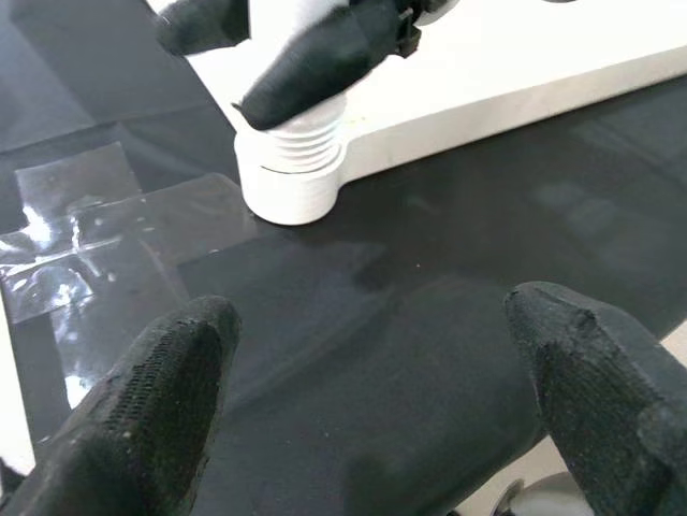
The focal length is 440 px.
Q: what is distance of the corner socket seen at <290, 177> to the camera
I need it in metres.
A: It's 0.223 m away.
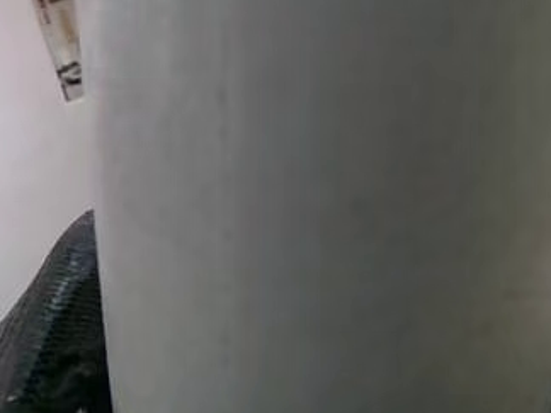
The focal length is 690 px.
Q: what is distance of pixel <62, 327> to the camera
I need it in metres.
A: It's 0.064 m away.
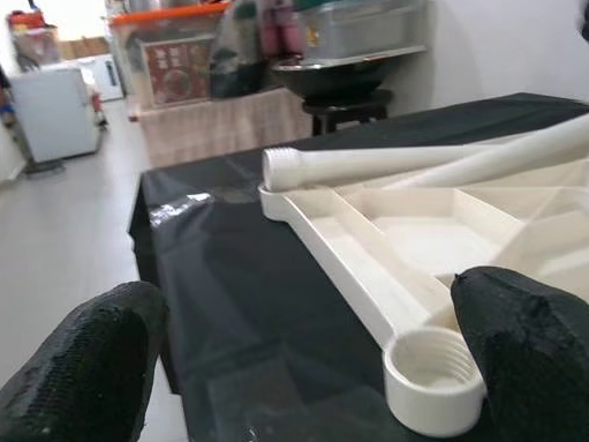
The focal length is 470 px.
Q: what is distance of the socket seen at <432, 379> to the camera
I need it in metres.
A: It's 0.274 m away.
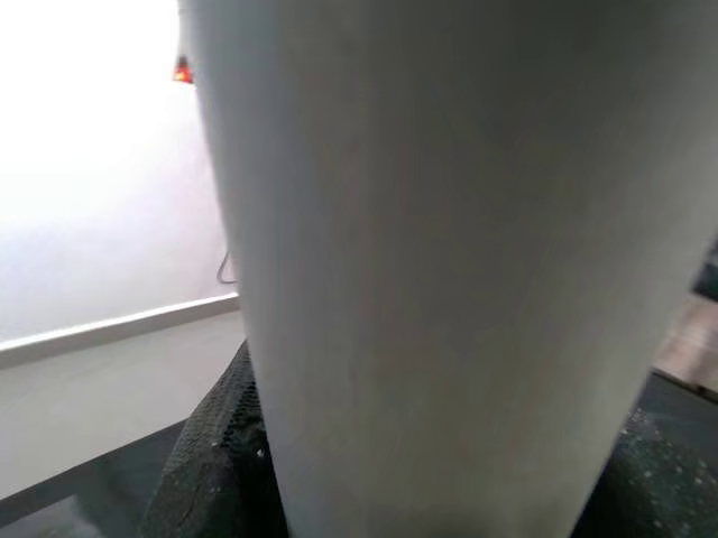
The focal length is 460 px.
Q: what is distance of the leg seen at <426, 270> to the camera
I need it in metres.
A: It's 0.042 m away.
